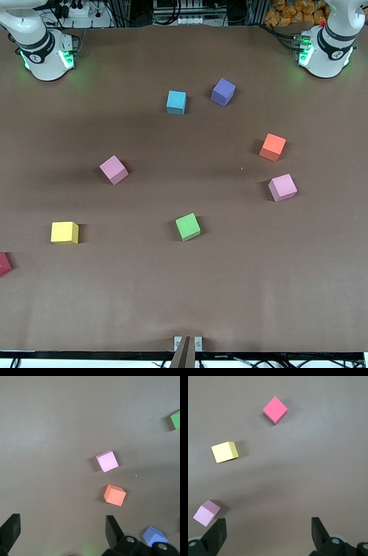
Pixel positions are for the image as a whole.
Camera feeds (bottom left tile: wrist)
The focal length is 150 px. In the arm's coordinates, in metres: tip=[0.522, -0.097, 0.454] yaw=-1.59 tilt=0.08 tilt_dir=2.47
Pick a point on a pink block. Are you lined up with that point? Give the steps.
Pink block: pixel (106, 461)
Where the gripper would land: (75, 466)
Gap right in the image ~ 0.122 m
Gap up in the image ~ 0.024 m
Image right, in the arm's axes = (cos(yaw), sin(yaw)) = (cos(-1.59), sin(-1.59)) = (-0.019, -1.000)
Image up, in the arm's axes = (-sin(yaw), cos(yaw)) = (1.000, -0.019)
Move = gap right * image right + gap up * image up = 0.122 * (-0.019, -1.000) + 0.024 * (1.000, -0.019) = (0.022, -0.122) m
New position = tip + move = (0.522, -0.097) + (0.022, -0.122) = (0.544, -0.219) m
Distance to move = sqrt(0.022**2 + (-0.122)**2) = 0.124 m
Lined up (within 0.02 m)? 0.124 >= 0.02, so no
